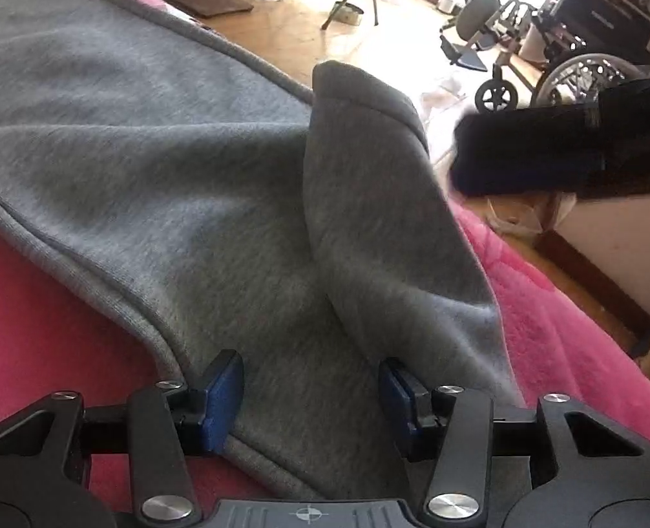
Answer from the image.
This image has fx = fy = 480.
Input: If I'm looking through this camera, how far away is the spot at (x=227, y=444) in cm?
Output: approx. 13.7 cm
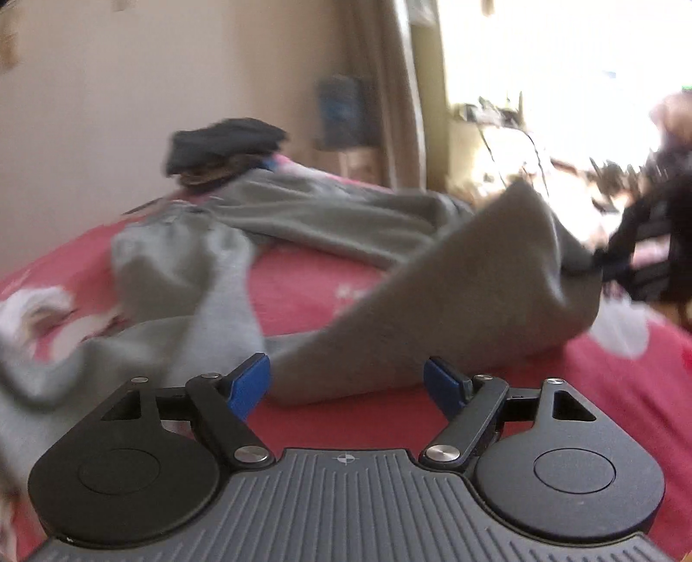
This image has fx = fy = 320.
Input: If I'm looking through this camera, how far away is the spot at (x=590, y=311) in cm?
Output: approx. 18.7 cm
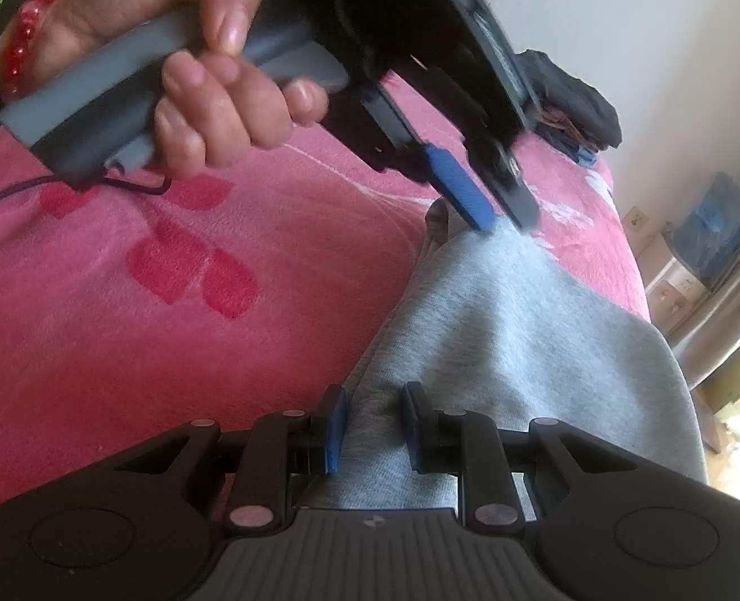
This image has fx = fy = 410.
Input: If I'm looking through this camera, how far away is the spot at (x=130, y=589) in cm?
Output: approx. 3.8 cm
